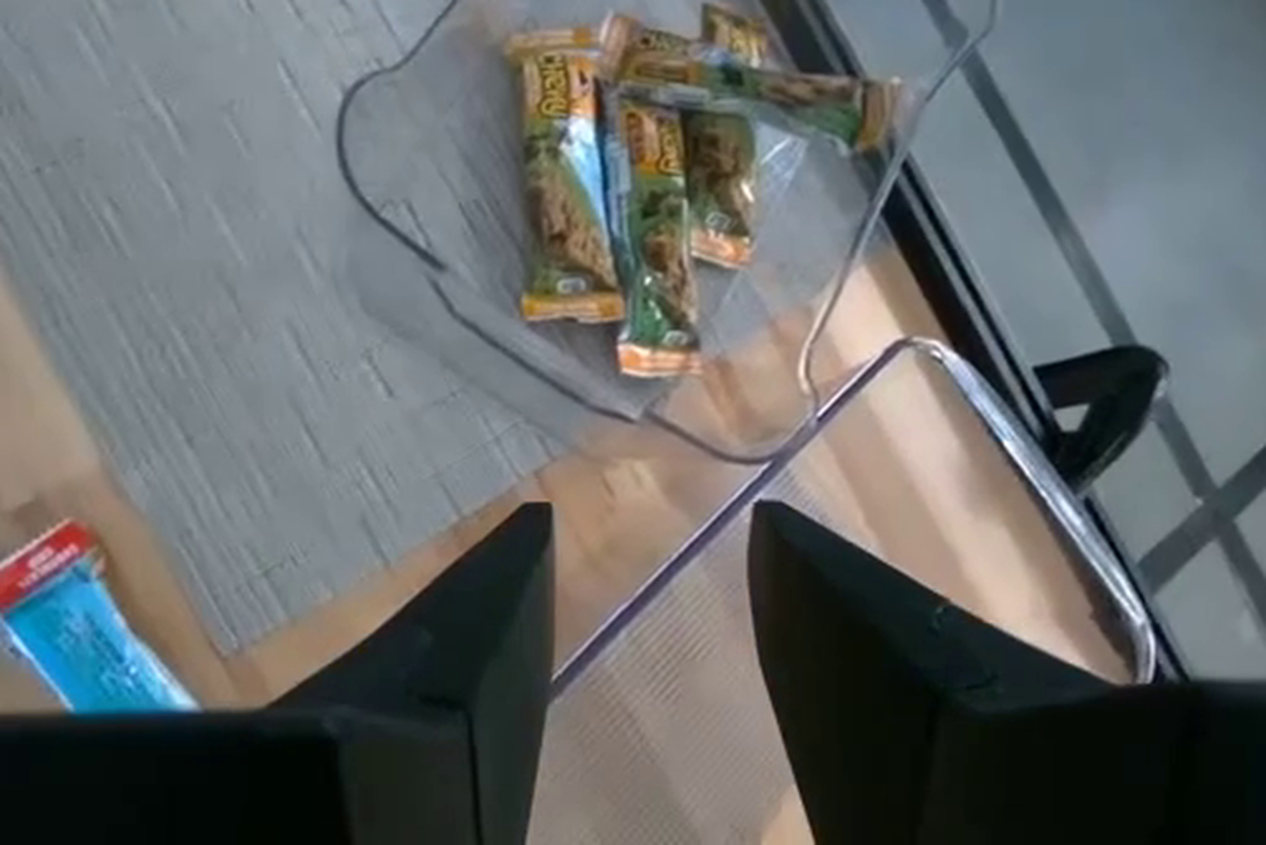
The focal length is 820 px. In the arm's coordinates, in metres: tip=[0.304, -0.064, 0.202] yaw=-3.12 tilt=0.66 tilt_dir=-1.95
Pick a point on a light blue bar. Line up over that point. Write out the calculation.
Light blue bar: at (71, 619)
Spot straight below the gripper: (427, 573)
Error right in the picture ≈ -0.112 m
Error up in the picture ≈ -0.017 m
Picture right, in the arm's axes = (cos(yaw), sin(yaw)) = (cos(-3.12), sin(-3.12)) = (-1.000, -0.022)
Picture up, in the arm's axes = (-sin(yaw), cos(yaw)) = (0.022, -1.000)
Move = error right × picture right + error up × picture up = -0.112 × (-1.000, -0.022) + (-0.017) × (0.022, -1.000) = (0.112, 0.019) m
New position = tip + move = (0.304, -0.064) + (0.112, 0.019) = (0.416, -0.045) m
Distance to move = √(0.112² + 0.019²) = 0.114 m
Already lined up (within 0.02 m)? 0.114 ≥ 0.02, so no
